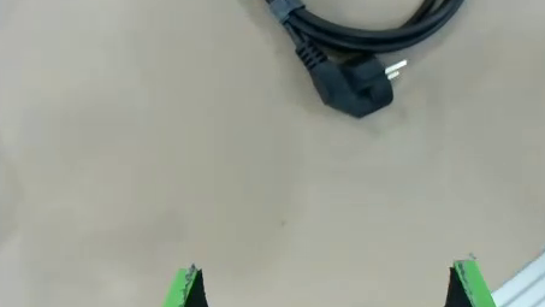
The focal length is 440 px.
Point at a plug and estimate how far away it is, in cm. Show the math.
Pixel: (355, 86)
Endpoints: (340, 110), (350, 59)
Span in the image = √((350 − 340)² + (110 − 59)²) = 52 px
Actual span ≈ 3.1 cm
Depth = focal length × actual span ÷ span in the image = 440 × 3.1 ÷ 52 = 26.2 cm
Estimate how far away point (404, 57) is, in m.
0.29
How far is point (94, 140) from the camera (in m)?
0.28
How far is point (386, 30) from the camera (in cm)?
26.7
